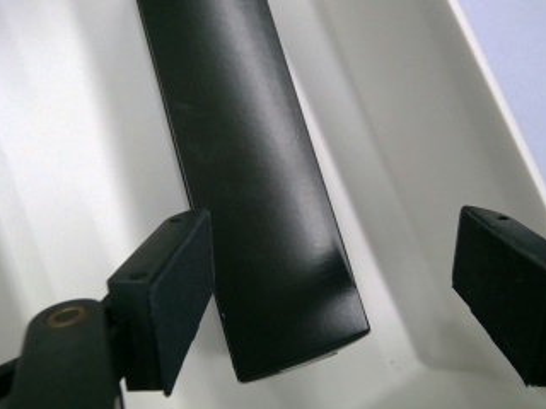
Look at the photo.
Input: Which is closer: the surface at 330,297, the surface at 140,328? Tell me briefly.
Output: The surface at 140,328, I think.
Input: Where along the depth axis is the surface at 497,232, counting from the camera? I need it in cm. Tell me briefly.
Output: Estimated at 7.8 centimetres.
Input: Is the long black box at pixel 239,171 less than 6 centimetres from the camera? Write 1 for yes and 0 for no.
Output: 0
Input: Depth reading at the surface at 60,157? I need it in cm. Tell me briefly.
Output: Depth: 17.4 centimetres.
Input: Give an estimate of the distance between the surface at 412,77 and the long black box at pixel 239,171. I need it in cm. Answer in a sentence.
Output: I get 9.6 centimetres.
